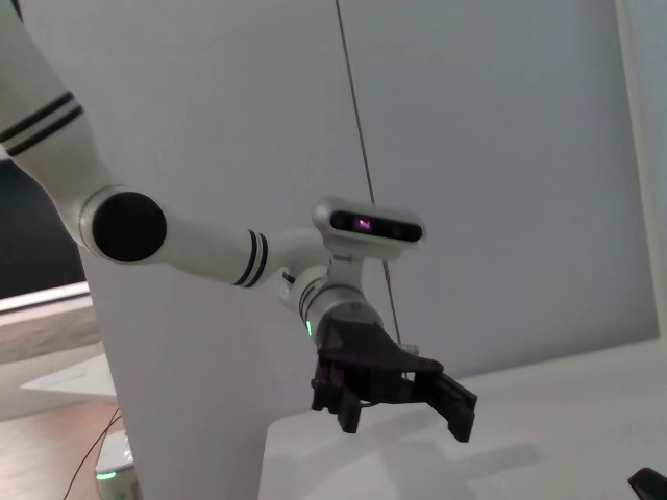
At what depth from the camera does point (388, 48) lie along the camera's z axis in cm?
78.6

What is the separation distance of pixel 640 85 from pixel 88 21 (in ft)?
2.20

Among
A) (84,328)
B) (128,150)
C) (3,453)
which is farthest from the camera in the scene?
(84,328)

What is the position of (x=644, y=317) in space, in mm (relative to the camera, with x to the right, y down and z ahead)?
(418, 90, 877)

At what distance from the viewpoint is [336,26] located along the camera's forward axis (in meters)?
0.78

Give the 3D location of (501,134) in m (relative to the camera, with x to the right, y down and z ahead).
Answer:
(0.207, -0.151, 0.816)

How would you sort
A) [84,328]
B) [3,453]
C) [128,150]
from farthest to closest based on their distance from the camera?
1. [84,328]
2. [3,453]
3. [128,150]

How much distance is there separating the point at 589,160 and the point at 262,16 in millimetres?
456

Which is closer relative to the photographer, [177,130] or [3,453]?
[177,130]

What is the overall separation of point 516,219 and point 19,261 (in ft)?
12.44

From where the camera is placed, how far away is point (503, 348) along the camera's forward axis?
862 millimetres

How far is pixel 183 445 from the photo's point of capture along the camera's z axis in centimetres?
83.2

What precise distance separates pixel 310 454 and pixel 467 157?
1.360 feet

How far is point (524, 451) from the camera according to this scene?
63.5 cm

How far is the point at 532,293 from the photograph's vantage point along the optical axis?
0.85 metres

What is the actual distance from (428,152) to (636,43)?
278 millimetres

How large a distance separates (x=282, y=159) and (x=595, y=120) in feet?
1.34

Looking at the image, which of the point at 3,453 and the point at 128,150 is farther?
the point at 3,453

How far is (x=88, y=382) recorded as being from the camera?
53.49 inches

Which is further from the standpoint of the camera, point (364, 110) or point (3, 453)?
point (3, 453)

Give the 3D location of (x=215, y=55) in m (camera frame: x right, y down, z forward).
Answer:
(-0.152, -0.237, 0.768)

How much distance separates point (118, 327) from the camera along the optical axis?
79.5 centimetres

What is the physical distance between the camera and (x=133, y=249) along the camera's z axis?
51.8 cm
